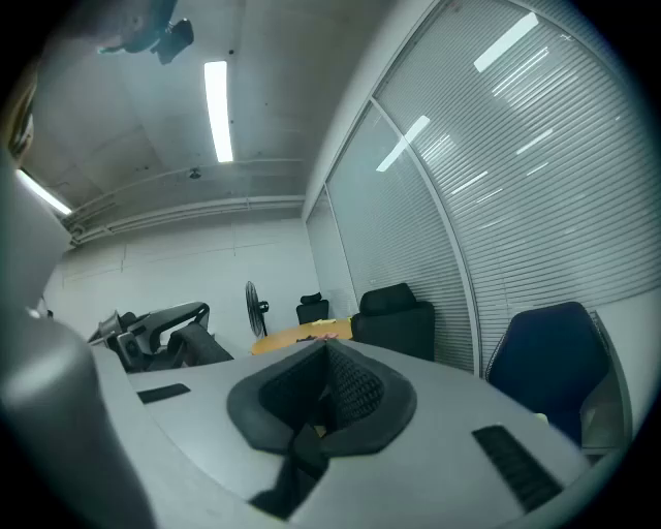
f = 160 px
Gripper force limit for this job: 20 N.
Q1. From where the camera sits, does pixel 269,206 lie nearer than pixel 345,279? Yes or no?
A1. no

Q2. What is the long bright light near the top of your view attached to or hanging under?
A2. The ceiling

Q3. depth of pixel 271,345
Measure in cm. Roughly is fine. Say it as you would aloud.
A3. one hundred ten centimetres

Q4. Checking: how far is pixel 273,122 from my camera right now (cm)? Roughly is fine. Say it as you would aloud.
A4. one hundred seventy-four centimetres

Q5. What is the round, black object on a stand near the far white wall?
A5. A fan

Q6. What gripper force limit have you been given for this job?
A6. 20 N

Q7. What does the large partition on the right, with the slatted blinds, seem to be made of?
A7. It seems to be made of glass panels set in a pale frame.

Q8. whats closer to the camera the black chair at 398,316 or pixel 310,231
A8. the black chair at 398,316

